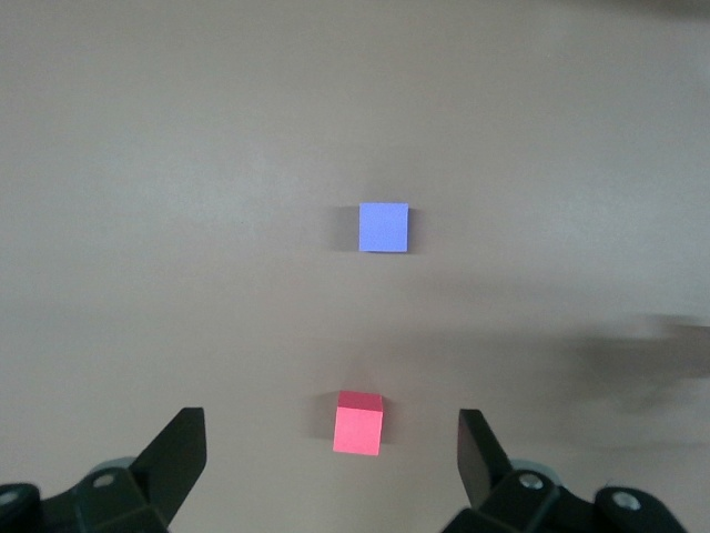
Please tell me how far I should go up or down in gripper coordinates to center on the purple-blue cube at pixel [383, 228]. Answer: up: 8.3 cm
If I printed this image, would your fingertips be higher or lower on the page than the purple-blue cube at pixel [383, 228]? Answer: lower
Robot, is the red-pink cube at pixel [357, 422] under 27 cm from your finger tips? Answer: no
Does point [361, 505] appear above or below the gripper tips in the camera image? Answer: below
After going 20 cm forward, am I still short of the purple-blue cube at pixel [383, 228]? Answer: yes
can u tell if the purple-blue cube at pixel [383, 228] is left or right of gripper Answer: right
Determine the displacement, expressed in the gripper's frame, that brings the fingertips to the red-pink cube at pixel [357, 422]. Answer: right: 0.9 cm / down: 16.9 cm / forward: 38.3 cm
